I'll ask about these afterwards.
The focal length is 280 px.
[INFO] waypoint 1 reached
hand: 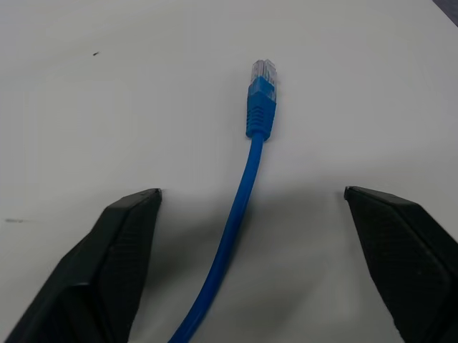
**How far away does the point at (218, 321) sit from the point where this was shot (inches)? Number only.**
3.4

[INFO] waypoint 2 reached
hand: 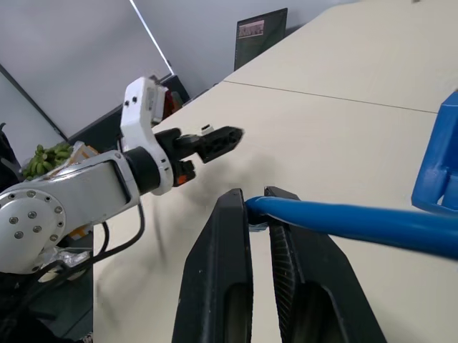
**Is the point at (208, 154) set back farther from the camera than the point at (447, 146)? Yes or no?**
Yes.

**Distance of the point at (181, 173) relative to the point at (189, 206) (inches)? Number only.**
2.5

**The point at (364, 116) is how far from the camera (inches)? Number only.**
13.1

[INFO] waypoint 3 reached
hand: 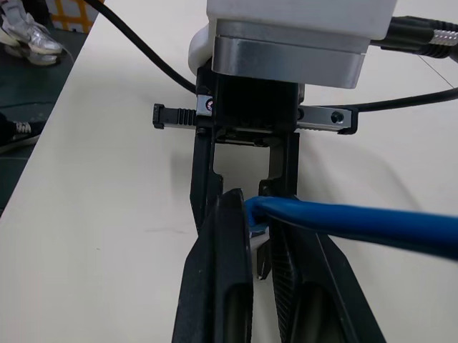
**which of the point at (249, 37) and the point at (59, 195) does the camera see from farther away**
point at (59, 195)

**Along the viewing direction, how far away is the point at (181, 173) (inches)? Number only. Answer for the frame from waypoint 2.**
12.3

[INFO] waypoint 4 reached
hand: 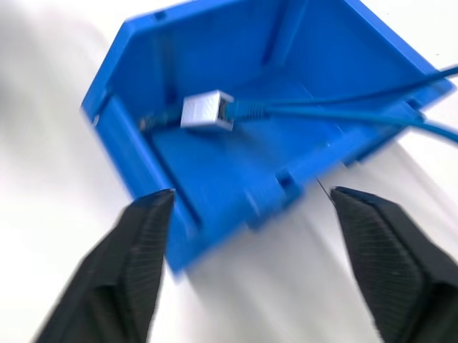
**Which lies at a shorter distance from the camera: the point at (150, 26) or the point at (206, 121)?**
point at (150, 26)

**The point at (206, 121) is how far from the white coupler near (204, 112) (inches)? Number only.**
0.3

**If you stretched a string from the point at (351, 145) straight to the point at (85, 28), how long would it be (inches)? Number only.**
9.6

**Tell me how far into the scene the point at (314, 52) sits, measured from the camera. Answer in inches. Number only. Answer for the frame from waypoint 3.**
3.0

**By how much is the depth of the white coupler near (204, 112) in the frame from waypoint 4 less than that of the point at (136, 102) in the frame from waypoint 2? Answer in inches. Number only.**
3.6

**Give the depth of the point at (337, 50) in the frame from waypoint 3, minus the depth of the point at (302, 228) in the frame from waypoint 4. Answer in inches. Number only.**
-4.5

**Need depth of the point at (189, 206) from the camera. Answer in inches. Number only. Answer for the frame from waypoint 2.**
14.1

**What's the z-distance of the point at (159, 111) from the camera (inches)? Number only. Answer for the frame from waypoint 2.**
11.9

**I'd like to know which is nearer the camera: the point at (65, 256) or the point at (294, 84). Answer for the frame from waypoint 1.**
point at (65, 256)

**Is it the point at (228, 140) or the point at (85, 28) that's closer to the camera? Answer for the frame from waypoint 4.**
point at (228, 140)

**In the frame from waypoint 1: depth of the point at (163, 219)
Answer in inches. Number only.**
4.0

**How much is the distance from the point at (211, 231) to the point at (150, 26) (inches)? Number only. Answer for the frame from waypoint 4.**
4.3

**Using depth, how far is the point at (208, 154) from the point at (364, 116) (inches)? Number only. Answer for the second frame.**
7.4

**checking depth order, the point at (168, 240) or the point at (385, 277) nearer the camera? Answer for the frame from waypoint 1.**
point at (385, 277)

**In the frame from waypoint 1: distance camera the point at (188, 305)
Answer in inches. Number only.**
3.5

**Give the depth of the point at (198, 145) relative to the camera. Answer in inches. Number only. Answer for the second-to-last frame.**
5.3

